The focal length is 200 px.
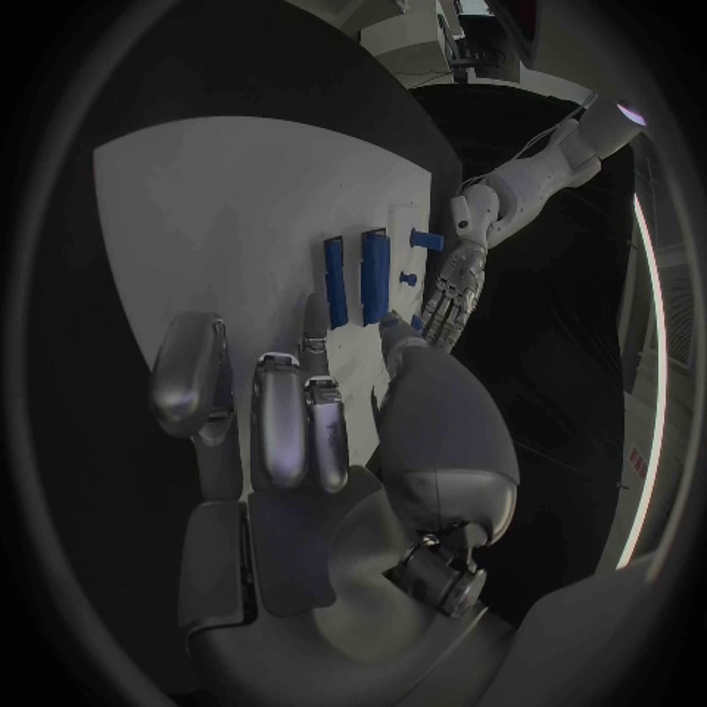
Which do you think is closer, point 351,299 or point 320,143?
point 320,143

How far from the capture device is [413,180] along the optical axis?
0.248m

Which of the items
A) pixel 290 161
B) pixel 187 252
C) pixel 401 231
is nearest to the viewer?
pixel 187 252

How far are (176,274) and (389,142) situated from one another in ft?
0.802

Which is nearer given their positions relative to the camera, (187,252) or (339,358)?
(187,252)

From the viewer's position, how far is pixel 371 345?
25.5 cm

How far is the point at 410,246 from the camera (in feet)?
0.925

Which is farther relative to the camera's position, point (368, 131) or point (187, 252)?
point (368, 131)

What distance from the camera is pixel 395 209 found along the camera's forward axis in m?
0.223

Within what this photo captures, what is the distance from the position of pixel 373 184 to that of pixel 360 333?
13.3 cm

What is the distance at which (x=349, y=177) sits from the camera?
0.504 ft

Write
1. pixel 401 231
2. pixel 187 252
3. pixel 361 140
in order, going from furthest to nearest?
pixel 401 231, pixel 361 140, pixel 187 252

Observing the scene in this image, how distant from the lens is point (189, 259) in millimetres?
81

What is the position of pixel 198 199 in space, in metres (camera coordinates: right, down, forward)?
(-0.080, -0.065, 0.075)

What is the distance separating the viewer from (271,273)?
124 millimetres

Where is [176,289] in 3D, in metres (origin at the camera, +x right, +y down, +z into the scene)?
(-0.091, -0.027, 0.079)

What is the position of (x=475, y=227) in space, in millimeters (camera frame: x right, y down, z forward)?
(261, -209, 333)

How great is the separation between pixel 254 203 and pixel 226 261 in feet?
0.110

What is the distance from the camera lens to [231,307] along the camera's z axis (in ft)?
0.355

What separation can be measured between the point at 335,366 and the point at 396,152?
0.229 meters

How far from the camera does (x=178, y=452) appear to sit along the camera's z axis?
0.324 feet

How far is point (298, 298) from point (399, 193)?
18.7cm

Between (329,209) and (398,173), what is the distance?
13.9 cm
